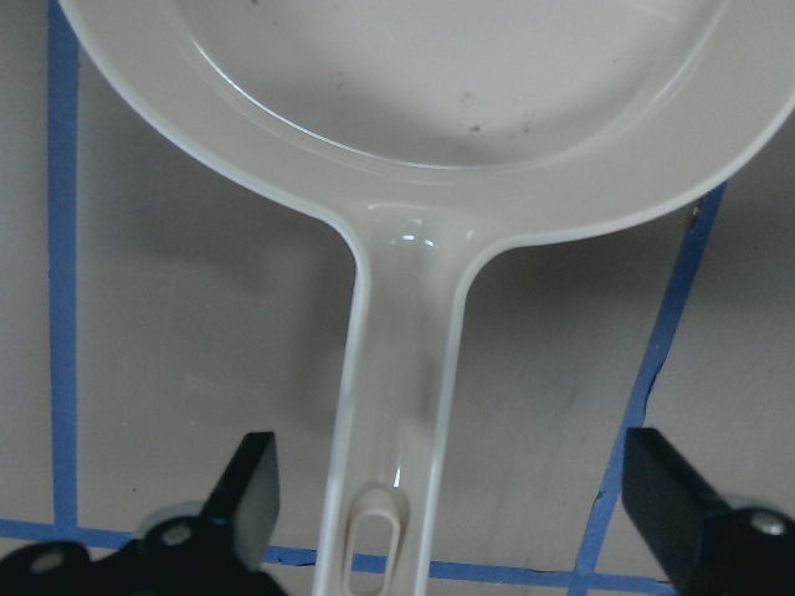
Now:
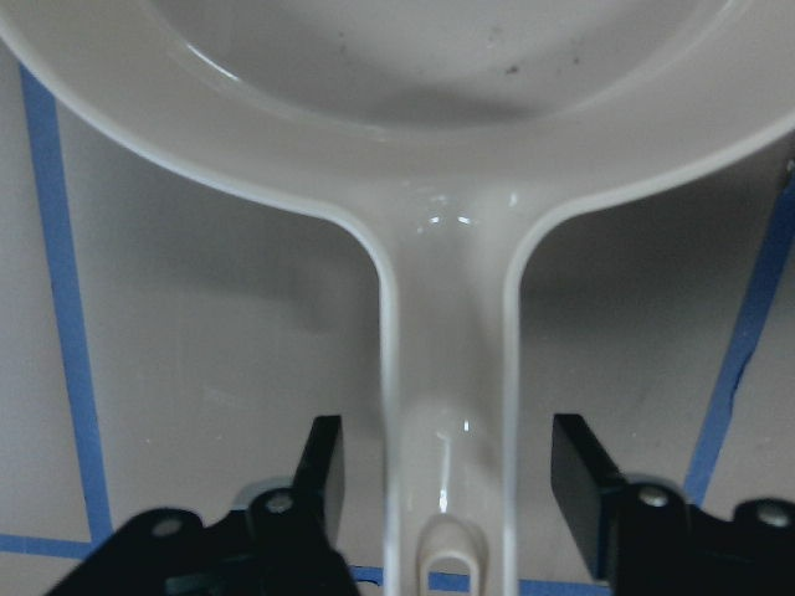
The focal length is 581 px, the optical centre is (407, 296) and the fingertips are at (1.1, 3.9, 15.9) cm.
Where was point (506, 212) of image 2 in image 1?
[462, 238]
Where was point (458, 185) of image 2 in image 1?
[428, 210]
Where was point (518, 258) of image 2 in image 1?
[467, 276]
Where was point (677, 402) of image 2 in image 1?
[601, 404]
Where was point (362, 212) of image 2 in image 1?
[351, 219]
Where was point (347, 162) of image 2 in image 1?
[342, 177]
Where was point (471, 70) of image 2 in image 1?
[442, 122]
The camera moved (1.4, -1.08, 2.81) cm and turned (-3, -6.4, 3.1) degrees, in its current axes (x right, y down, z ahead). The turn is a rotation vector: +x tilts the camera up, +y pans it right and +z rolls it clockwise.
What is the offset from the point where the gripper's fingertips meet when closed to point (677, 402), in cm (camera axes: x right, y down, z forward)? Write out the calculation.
In image 1: (601, 404)
Lens distortion: small
Corrected for the turn = (601, 404) rotated by (3, 6.4, -3.1) degrees = (679, 364)
Disparity in y = 364 − 402 = -38 px
Pixels from centre = 364 − 296 = 68 px
Depth = (focal length × move down − pixels from centre × move ahead) ÷ disparity = (581 × (-1.08) − 68 × 2.81) ÷ (-38) = (-627.48 − 191.08) ÷ (-38) = -818.56 ÷ (-38) = 21.5 cm
Right of the camera = (x − centre x) × depth ÷ focal length = (677 − 407) × 21.5 ÷ 581 = 10.0 cm
Down from the camera = (y − centre y) × depth ÷ focal length = (402 − 296) × 21.5 ÷ 581 = 3.9 cm
From the fingertips = (right, down, depth) − fingertips = (10.0, 3.9, 21.5) − (1.1, 3.9, 15.9) = (8.9, 0.0, 5.6) cm
Would the fingertips close on that exact spot? no
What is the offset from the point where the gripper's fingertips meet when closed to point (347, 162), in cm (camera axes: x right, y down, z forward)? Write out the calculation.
In image 1: (342, 177)
Lens distortion: small
Corrected for the turn = (342, 177) rotated by (3, 6.4, -3.1) degrees = (400, 148)
Disparity in x = 400 − 347 = 53 px
Pixels from centre = 400 − 407 = -7 px
Depth = (focal length × move right − pixels from centre × move ahead) ÷ disparity = (581 × 1.4 − (-7) × 2.81) ÷ 53 = (813.4 − (-19.67)) ÷ 53 = 833.07 ÷ 53 = 15.7 cm
Right of the camera = (x − centre x) × depth ÷ focal length = (347 − 407) × 15.7 ÷ 581 = -1.6 cm
Down from the camera = (y − centre y) × depth ÷ focal length = (162 − 296) × 15.7 ÷ 581 = -3.6 cm
From the fingertips = (right, down, depth) − fingertips = (-1.6, -3.6, 15.7) − (1.1, 3.9, 15.9) = (-2.7, -7.5, -0.2) cm
Would the fingertips close on that exact spot? no
